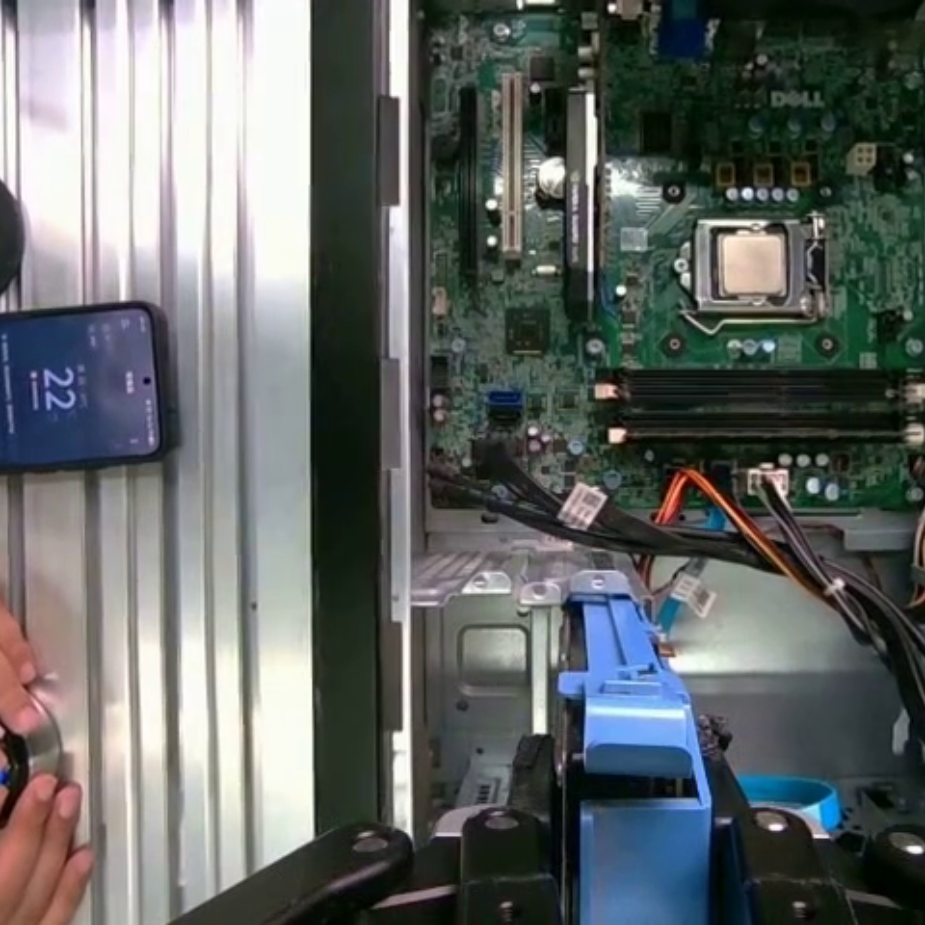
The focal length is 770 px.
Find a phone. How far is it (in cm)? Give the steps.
Pixel: (62, 384)
Edge pixels: (54, 310), (66, 469)
Size in the image = √((66 - 54)² + (469 - 310)²) = 159 px
Real size ≈ 7.9 cm
Distance = focal length × real size / size in the image = 770 × 7.9 / 159 = 38.3 cm
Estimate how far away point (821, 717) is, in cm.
39.0
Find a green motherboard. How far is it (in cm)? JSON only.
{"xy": [787, 126], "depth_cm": 37.0}
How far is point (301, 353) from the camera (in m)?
0.386
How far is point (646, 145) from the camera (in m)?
0.370
